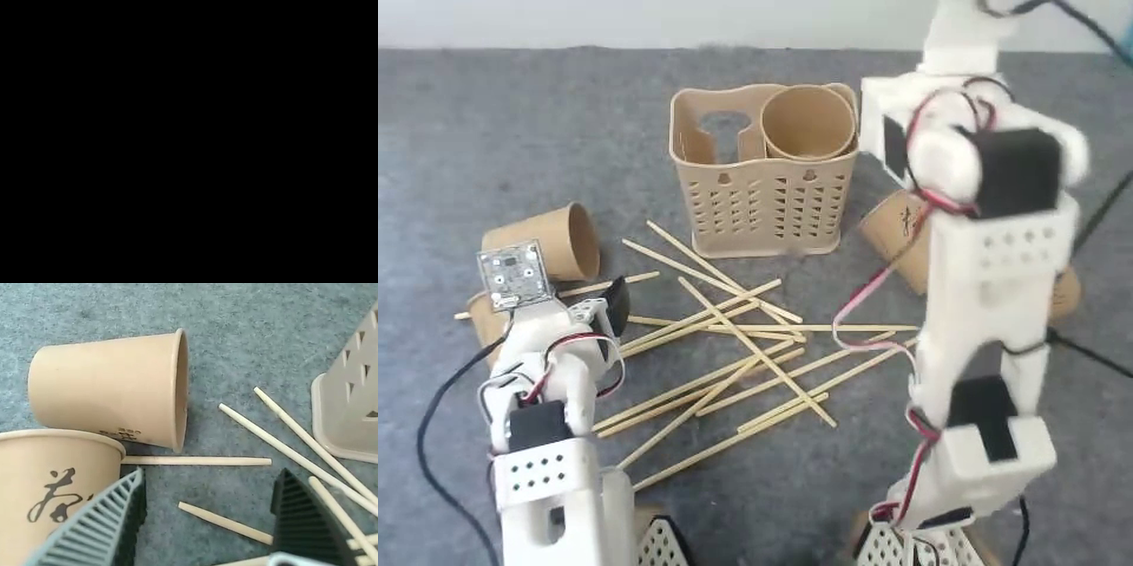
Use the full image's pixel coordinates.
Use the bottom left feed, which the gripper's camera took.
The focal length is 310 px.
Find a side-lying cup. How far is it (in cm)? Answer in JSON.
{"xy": [107, 390], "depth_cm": 15.4}
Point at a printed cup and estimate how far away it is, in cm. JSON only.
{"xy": [36, 493], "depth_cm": 12.2}
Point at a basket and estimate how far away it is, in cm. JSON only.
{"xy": [365, 396], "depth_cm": 15.6}
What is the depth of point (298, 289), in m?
0.260
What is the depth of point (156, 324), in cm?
24.4
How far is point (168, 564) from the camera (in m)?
0.169
